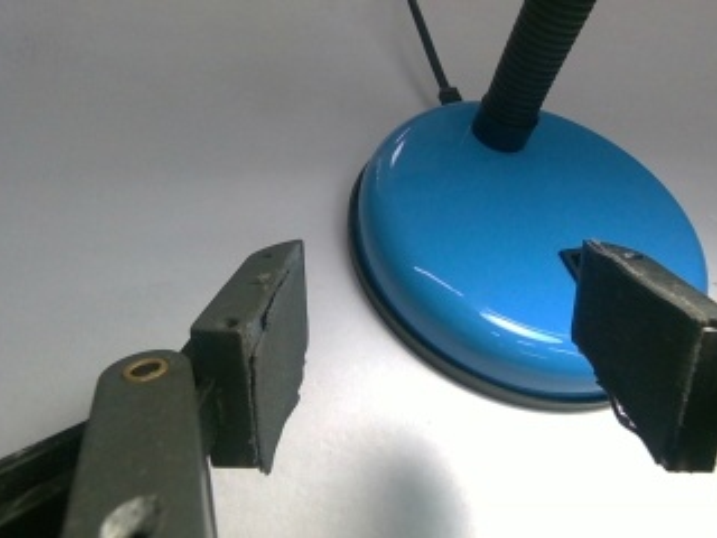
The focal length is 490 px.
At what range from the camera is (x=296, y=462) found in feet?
0.45

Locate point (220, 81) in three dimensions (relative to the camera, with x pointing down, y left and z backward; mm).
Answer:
(-90, 66, -238)

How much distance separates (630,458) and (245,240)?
151mm

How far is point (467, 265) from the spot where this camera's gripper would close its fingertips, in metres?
0.05

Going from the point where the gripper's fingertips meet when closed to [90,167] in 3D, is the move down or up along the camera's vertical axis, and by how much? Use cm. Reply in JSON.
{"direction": "up", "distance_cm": 4.1}

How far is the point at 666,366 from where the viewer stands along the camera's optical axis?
0.07 meters

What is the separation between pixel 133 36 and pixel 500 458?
0.26 m

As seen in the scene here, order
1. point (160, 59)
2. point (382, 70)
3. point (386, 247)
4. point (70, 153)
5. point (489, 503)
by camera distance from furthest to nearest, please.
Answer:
point (382, 70)
point (160, 59)
point (70, 153)
point (386, 247)
point (489, 503)

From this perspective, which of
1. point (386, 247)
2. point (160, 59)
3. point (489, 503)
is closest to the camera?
point (489, 503)

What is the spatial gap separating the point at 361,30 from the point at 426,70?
49 millimetres

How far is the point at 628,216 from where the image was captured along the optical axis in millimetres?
182

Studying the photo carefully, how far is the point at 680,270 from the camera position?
16.9 cm

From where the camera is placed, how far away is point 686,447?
0.228ft

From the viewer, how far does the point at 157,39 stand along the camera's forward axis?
0.25m

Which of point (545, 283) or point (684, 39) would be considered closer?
point (545, 283)

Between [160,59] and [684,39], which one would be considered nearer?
[160,59]

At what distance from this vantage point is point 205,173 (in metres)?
0.20

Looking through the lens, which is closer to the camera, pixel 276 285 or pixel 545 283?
pixel 276 285

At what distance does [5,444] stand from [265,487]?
0.07m

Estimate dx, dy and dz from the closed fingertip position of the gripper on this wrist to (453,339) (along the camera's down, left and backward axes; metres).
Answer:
(0.020, -0.012, -0.040)

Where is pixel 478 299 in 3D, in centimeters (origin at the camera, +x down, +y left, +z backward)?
(1.0, -3.8, -15.1)

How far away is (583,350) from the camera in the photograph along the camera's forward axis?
3.74 inches

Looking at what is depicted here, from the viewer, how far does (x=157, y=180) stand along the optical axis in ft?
0.64

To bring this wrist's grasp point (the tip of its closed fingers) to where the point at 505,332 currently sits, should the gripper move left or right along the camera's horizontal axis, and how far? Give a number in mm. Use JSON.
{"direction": "right", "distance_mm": 27}

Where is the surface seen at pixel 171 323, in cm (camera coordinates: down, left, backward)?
(1.8, 5.9, -15.9)

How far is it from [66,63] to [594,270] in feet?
0.80

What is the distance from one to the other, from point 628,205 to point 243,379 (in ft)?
0.57
